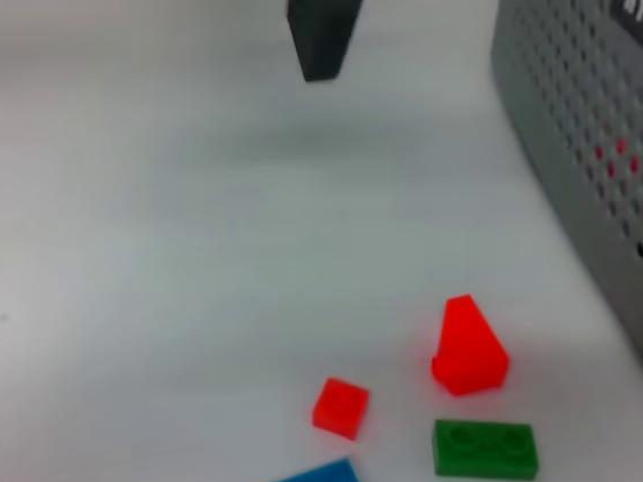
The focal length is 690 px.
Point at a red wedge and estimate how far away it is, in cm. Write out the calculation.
Location: (469, 347)
Endpoints: (432, 369), (492, 332)
Apparent size = sqrt((492 - 432)^2 + (369 - 332)^2) = 70 px
True size: about 2.5 cm
Depth = focal length * true size / apparent size = 690 * 2.5 / 70 = 24.6 cm
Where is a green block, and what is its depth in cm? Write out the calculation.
Location: (485, 447)
Endpoints: (433, 448), (536, 453)
Apparent size = sqrt((536 - 433)^2 + (453 - 448)^2) = 103 px
True size: about 3.2 cm
Depth = focal length * true size / apparent size = 690 * 3.2 / 103 = 21.4 cm
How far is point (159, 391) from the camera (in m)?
0.250
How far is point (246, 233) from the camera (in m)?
0.302
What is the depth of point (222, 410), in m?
0.244
